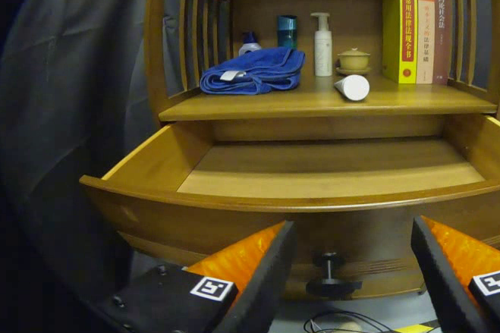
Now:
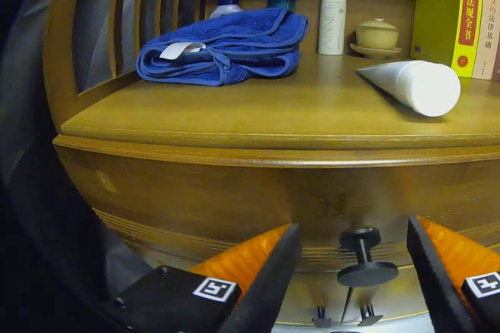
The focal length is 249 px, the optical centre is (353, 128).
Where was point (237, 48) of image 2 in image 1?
[265, 74]
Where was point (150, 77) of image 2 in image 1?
[210, 91]
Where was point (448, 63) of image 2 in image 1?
[399, 75]
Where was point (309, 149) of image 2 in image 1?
[302, 114]
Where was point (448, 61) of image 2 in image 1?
[396, 73]
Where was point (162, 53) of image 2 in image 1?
[221, 77]
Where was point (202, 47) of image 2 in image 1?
[244, 73]
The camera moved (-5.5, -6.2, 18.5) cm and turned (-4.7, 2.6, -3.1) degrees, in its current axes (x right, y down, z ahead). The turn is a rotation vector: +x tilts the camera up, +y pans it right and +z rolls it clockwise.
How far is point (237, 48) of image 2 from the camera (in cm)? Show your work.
Same point in image 1: (265, 74)
Lens distortion: too large to triangulate
Depth ≈ 22.3 cm
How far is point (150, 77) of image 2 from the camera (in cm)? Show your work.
Same point in image 1: (210, 91)
Lens distortion: too large to triangulate
Depth ≈ 21.4 cm
